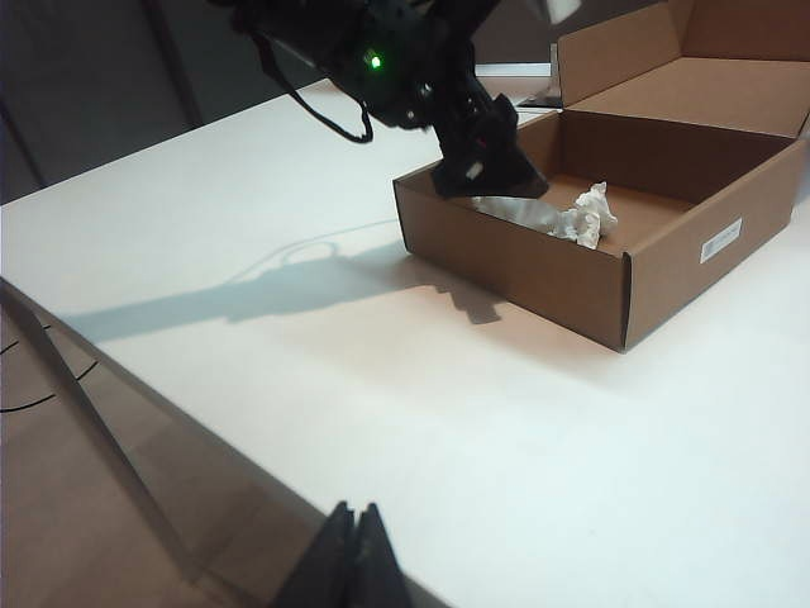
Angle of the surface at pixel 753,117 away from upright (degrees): 89
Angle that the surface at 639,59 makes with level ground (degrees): 80
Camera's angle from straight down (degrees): 58
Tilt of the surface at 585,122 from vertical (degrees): 5
